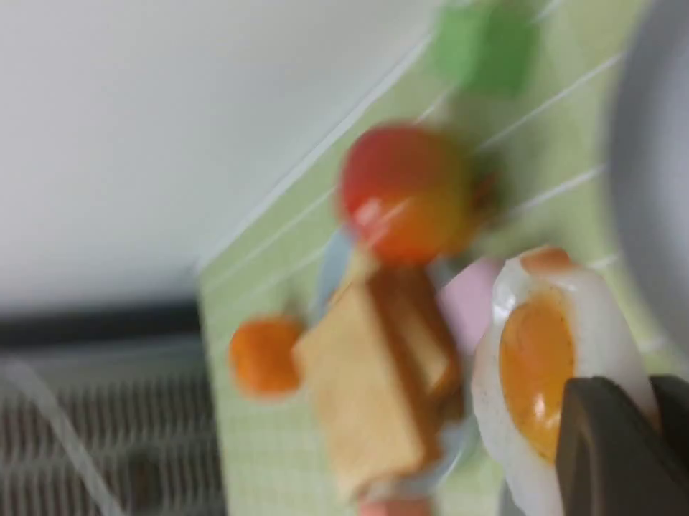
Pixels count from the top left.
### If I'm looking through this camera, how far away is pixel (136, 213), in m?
Looks like 0.579 m.

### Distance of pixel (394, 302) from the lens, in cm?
It's roughly 36.2 cm from the lens.

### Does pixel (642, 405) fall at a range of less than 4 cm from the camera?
No.

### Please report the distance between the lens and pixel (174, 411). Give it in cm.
Looks like 101.2 cm.

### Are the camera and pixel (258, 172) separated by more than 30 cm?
Yes.

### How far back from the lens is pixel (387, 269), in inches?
14.6 in or so.

